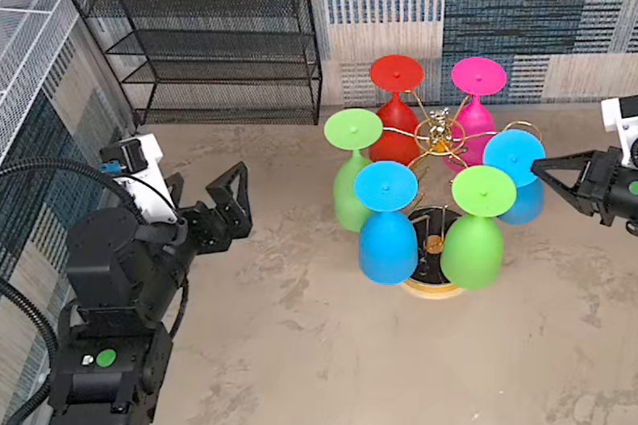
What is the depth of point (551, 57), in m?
1.184
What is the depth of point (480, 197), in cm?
71.7
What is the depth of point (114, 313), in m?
0.521
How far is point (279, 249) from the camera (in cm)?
103.0
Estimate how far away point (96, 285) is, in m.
0.496
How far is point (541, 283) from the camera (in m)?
0.988
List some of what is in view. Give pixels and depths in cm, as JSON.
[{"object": "black mesh shelf rack", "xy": [209, 33], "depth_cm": 113.0}]
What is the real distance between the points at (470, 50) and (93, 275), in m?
0.835
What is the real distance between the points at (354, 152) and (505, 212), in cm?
22.3
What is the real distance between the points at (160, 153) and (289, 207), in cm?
48.6
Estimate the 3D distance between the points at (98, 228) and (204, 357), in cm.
46.2
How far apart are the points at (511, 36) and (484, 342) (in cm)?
55.9
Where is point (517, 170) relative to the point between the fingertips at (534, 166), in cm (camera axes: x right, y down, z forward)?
-2.1, 0.5, -0.3
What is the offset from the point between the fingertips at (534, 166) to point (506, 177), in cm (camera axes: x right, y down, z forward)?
-3.7, 1.3, -1.8
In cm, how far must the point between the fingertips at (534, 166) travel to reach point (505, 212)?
8.3
